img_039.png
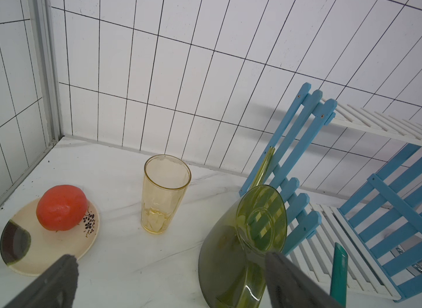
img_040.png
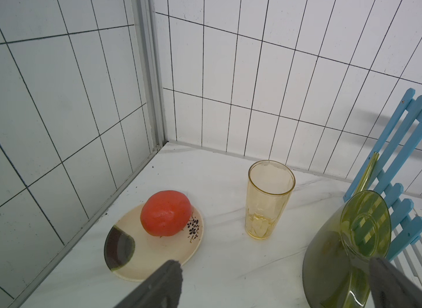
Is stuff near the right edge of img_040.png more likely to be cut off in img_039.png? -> no
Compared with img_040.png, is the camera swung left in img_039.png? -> no
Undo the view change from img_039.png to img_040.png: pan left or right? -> right
